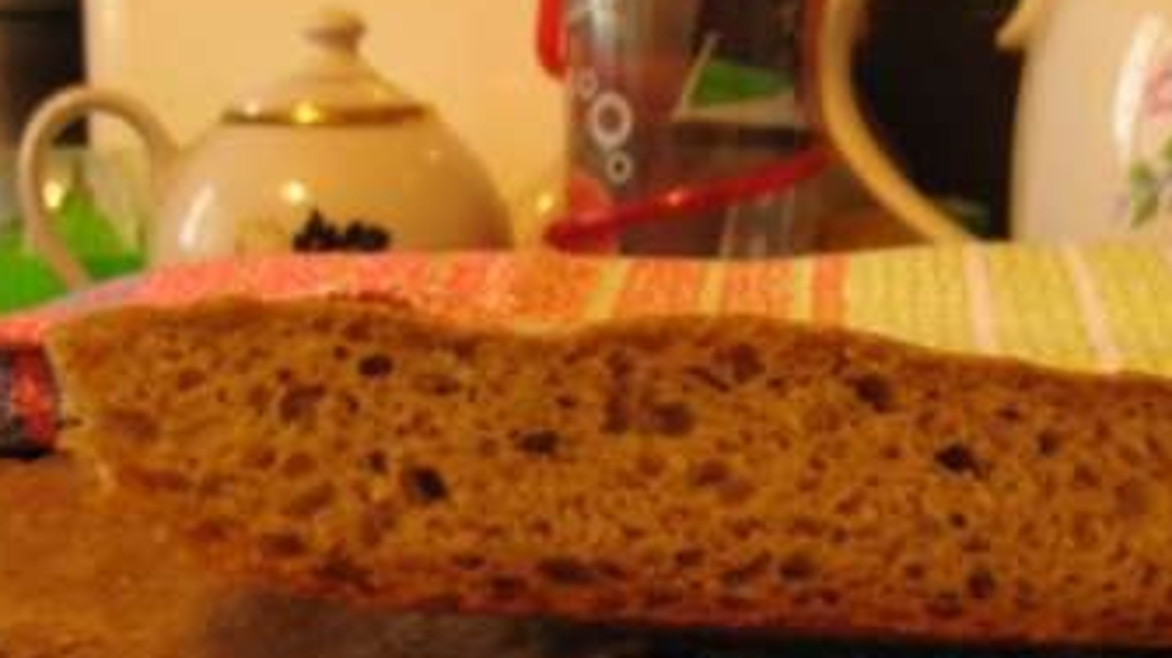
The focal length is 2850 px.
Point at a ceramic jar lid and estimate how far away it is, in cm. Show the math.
Location: (330, 85)
Edges: (225, 110), (421, 103)
Size in pixels = √((421 − 225)² + (110 − 103)²) = 196 px
True size ≈ 5.0 cm
Depth = focal length × true size / size in pixels = 2850 × 5.0 / 196 = 72.7 cm
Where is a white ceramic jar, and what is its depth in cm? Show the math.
Location: (292, 166)
Edges: (19, 173), (484, 169)
Size in pixels = √((484 − 19)² + (173 − 169)²) = 465 px
True size ≈ 11.7 cm
Depth = focal length × true size / size in pixels = 2850 × 11.7 / 465 = 71.7 cm
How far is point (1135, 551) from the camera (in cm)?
45.9
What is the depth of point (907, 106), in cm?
81.6
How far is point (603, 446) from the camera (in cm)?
45.1
